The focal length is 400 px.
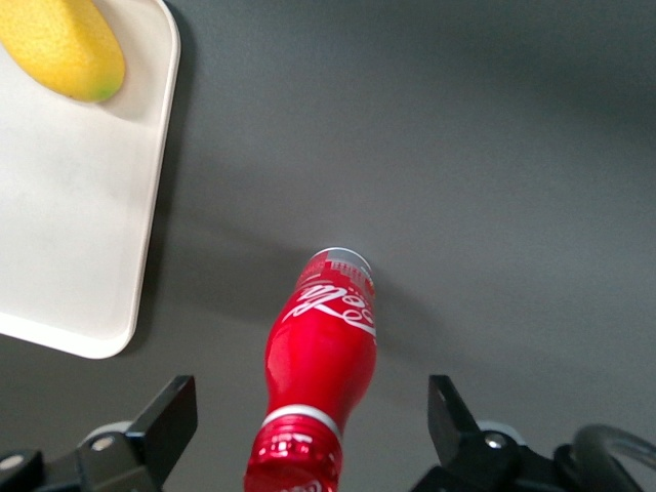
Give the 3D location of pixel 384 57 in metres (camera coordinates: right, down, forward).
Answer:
(0.033, -0.119, 0.247)

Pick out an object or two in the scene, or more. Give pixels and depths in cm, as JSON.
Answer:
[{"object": "lemon", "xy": [65, 45], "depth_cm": 21.4}]

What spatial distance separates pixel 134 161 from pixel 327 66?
0.147 meters

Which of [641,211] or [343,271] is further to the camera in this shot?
[641,211]

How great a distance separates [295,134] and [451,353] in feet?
0.632

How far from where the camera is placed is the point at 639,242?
0.264 meters

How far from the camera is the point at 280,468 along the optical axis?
108 millimetres

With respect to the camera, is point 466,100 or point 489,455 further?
point 466,100

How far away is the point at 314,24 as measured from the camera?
24.5cm

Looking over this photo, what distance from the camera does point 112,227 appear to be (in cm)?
28.6

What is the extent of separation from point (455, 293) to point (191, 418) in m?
0.200

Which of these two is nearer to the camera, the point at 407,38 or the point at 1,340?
the point at 407,38

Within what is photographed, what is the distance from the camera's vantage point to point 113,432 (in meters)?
0.106

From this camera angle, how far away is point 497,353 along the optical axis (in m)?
0.290

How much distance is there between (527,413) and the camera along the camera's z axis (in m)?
0.300

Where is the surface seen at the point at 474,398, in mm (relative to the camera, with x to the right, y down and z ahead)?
(108, 116, 300)

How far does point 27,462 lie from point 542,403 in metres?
0.316

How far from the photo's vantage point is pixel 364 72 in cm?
25.0
